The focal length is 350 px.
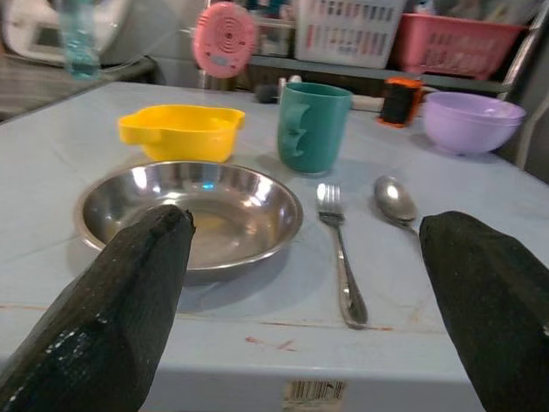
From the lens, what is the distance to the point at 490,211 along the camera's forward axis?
1.261 feet

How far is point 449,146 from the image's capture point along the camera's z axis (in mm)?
552

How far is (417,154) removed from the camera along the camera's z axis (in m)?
0.532

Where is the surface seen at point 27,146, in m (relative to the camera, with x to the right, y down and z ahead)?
(-0.285, -0.069, 0.404)

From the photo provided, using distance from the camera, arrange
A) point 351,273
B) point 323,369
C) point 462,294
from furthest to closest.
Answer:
point 351,273 > point 323,369 > point 462,294

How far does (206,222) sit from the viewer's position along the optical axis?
0.288 m

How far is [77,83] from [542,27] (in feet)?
3.265

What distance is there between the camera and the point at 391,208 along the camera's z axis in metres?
0.339

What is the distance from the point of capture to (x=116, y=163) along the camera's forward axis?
1.243 feet

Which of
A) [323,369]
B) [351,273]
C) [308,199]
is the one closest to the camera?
[323,369]

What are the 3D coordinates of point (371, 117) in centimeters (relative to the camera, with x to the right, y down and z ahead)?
(19.8, -18.2, 72.4)

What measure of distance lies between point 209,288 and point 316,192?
0.176 metres

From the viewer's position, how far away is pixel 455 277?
0.083 meters

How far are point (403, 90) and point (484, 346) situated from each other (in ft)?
2.148

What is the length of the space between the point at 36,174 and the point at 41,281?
0.574 feet

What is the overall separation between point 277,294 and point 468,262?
159mm

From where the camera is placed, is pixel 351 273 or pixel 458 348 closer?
pixel 458 348

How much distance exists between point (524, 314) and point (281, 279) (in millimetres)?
184

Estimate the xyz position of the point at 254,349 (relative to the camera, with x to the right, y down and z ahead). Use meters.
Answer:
(-0.011, 0.075, 0.185)

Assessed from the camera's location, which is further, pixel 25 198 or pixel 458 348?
pixel 25 198

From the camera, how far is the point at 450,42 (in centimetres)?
77.7

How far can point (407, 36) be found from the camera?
31.04 inches

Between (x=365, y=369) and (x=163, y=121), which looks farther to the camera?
(x=163, y=121)
